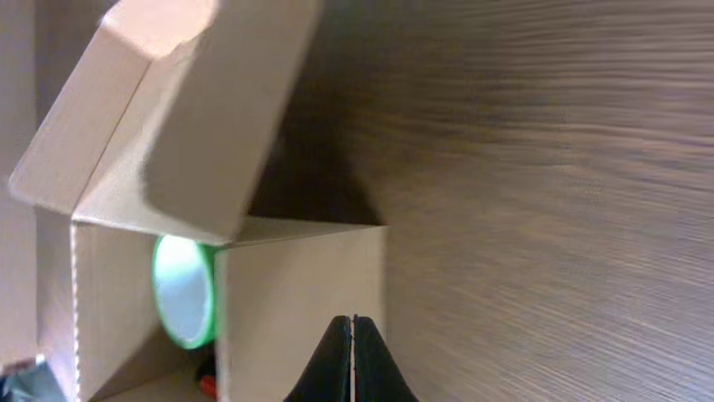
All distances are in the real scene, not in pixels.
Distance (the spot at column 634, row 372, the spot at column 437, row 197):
0.104 meters
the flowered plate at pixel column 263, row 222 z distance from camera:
Not in frame
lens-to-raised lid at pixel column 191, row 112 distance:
0.120 meters
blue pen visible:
No
